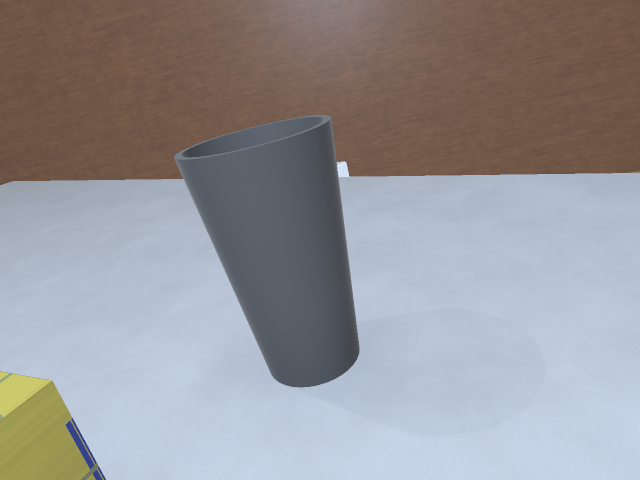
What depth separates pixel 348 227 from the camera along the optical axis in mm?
385

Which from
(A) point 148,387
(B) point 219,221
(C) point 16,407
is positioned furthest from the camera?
(A) point 148,387

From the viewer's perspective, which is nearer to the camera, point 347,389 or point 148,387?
point 347,389

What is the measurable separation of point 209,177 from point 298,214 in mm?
35

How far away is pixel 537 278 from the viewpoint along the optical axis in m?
0.249

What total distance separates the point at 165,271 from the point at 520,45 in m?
2.795

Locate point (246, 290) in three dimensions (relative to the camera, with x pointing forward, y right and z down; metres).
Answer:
(0.191, -0.031, 0.021)

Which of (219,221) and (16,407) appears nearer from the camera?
(16,407)

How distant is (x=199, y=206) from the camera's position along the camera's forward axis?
0.182 m

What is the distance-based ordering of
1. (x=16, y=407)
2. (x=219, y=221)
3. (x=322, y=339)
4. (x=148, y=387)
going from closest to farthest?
1. (x=16, y=407)
2. (x=219, y=221)
3. (x=322, y=339)
4. (x=148, y=387)

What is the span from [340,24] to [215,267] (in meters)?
2.602

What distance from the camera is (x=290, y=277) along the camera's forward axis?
0.600ft

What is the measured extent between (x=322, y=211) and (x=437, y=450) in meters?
0.096

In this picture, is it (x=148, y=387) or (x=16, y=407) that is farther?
(x=148, y=387)

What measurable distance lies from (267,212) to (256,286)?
34mm

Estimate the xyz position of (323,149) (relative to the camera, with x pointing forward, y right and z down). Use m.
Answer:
(0.175, 0.001, -0.035)

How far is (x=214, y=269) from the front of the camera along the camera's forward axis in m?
0.366

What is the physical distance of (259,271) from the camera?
0.182 m

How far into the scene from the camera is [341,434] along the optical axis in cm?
17.9

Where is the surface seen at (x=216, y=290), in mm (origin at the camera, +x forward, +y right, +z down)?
(328, -74, 36)

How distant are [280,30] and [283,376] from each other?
278.6 centimetres

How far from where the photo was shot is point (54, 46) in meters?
2.809

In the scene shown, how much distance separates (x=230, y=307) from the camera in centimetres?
29.9
